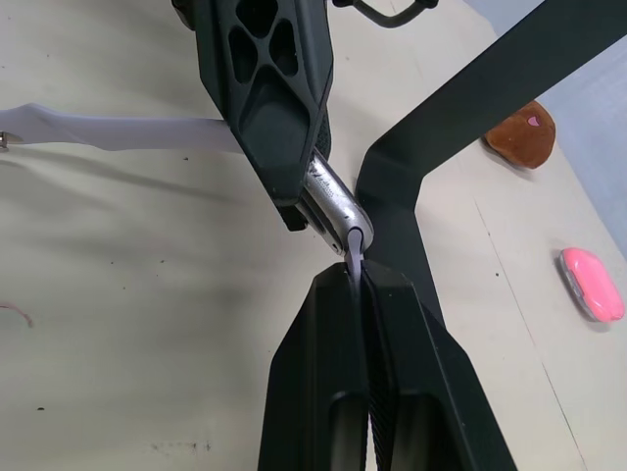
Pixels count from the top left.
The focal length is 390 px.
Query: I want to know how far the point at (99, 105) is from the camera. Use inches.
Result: 6.1 inches or so.
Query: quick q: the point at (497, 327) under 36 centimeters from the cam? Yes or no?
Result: Yes
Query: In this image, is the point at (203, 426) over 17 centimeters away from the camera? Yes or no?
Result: No
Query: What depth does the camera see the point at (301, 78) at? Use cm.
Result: It's 7.8 centimeters away.
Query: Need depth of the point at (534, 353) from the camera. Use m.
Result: 0.267 meters from the camera.
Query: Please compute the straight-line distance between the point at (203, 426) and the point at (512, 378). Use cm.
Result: 19.8 centimeters or so.
